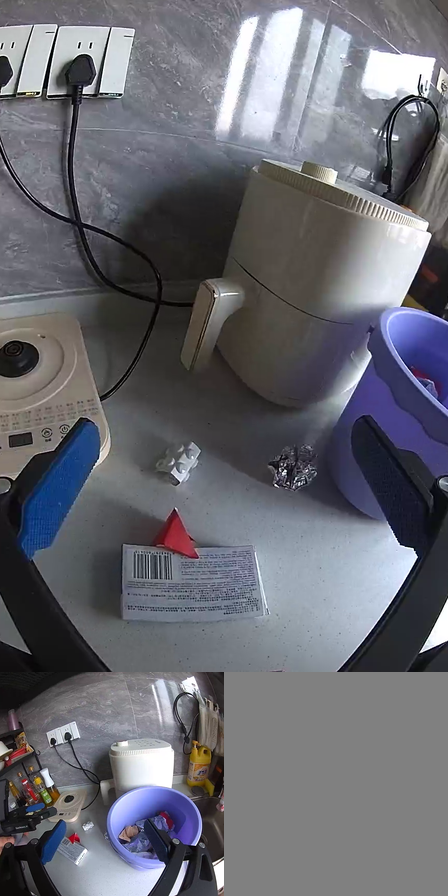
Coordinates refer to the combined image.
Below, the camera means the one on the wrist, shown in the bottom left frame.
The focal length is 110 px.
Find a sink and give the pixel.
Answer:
(216, 827)

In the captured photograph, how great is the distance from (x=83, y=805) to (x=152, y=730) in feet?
1.608

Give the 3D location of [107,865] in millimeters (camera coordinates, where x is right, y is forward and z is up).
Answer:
(-7, 242, -236)

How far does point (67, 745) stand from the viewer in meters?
0.474

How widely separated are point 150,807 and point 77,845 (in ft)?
0.859

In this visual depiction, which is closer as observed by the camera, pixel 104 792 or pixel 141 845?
pixel 141 845

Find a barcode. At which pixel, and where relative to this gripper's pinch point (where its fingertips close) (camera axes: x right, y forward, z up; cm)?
(65,841), offset (-15.1, 17.9, -15.8)

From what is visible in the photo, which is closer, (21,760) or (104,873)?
(104,873)

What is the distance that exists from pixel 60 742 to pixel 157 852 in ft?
1.803

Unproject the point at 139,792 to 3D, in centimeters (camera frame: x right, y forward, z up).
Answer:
(7.0, 26.2, -2.2)

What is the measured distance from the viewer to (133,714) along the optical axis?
1.263 feet

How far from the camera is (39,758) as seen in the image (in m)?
0.508

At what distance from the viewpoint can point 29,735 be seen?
1.403 feet

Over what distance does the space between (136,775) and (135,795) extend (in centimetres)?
5.3

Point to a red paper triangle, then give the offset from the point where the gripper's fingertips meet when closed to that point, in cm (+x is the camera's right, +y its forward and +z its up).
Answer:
(74, 838), offset (-11.6, 18.3, -14.1)

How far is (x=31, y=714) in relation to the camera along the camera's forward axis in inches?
14.26

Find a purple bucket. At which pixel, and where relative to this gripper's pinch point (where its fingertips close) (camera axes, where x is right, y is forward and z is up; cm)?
(139, 803), offset (8.1, 14.6, -0.6)

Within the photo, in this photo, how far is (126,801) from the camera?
0.830 feet

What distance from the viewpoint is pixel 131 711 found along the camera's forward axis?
1.241 feet

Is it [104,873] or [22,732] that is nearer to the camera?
[104,873]

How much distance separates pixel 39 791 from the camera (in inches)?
19.23
